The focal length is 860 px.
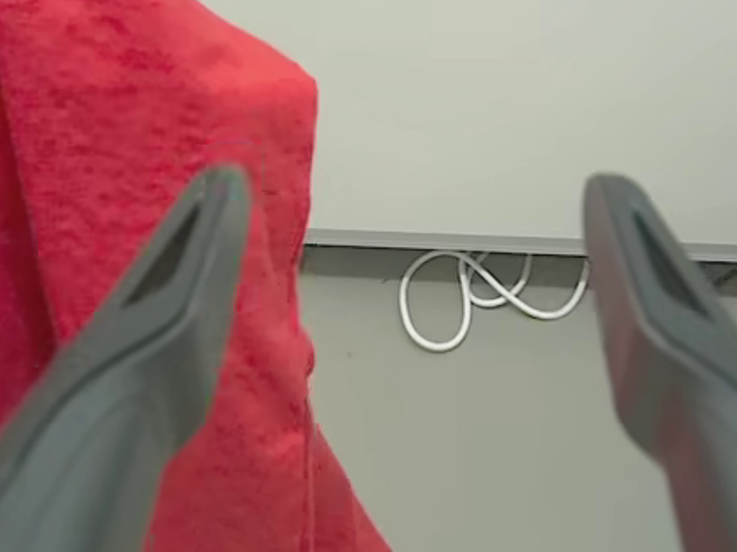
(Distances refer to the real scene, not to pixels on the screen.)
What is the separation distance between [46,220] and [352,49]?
0.633 m

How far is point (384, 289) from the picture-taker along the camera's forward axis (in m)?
0.956

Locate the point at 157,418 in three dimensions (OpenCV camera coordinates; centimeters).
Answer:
(-2.0, 1.3, 8.4)

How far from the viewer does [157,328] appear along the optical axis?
0.272ft

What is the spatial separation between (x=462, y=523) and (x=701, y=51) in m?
0.436

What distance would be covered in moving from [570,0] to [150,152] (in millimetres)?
595

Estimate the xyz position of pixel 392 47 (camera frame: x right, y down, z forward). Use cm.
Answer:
(2.1, -21.0, 76.4)

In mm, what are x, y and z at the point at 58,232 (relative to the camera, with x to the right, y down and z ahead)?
(-63, -9, 178)

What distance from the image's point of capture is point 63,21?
0.534 feet

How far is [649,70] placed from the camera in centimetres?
70.6

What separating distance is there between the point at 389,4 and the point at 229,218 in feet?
2.238

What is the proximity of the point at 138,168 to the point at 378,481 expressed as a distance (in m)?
0.620

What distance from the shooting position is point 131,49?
0.165 metres

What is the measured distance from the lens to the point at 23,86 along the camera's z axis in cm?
16.8

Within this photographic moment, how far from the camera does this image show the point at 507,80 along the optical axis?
0.752 meters

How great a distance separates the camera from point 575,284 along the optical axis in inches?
35.79

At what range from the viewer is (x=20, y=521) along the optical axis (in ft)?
0.223
